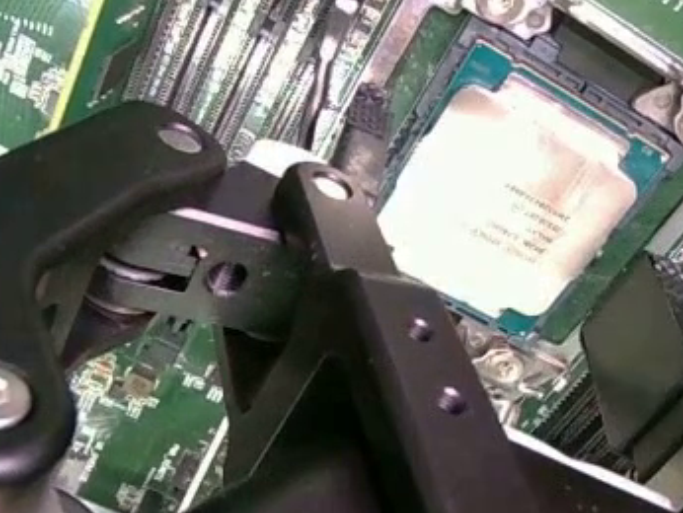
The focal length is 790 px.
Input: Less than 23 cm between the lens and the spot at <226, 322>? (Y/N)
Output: Y
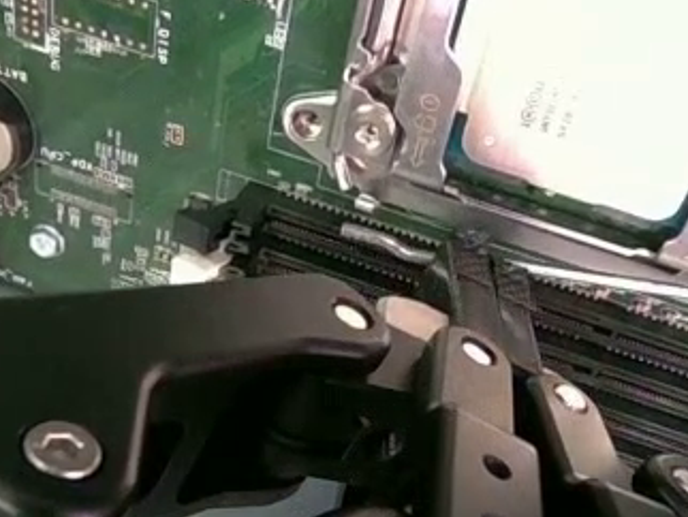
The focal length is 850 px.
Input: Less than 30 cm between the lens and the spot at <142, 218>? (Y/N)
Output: Y
